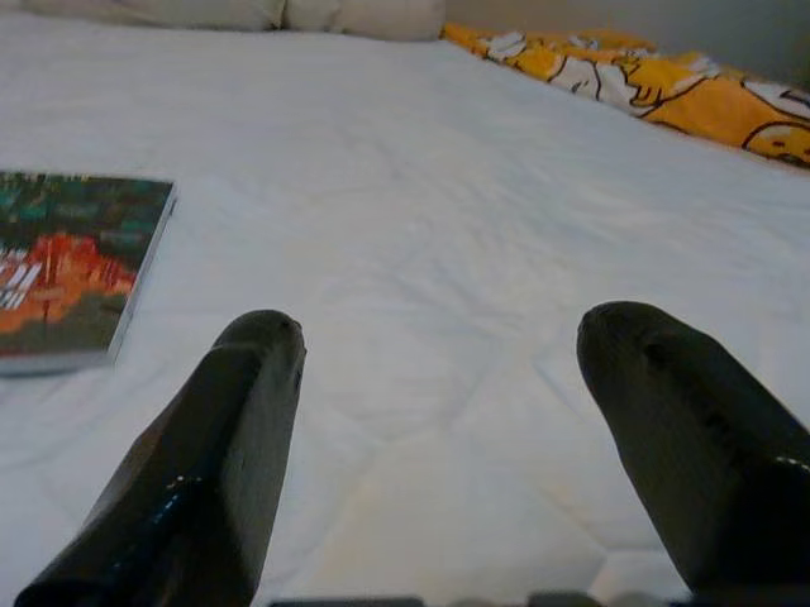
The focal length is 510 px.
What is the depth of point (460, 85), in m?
0.85
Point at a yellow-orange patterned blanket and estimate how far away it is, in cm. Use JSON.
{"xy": [687, 94], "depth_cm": 77.0}
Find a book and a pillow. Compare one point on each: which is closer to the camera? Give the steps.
Book: pixel (80, 234), depth ≈ 34.7 cm
Pillow: pixel (386, 19), depth ≈ 105.7 cm
Comparison: 34.7 < 105.7
Answer: book
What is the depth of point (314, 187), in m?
0.47
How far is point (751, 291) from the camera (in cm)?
41.2
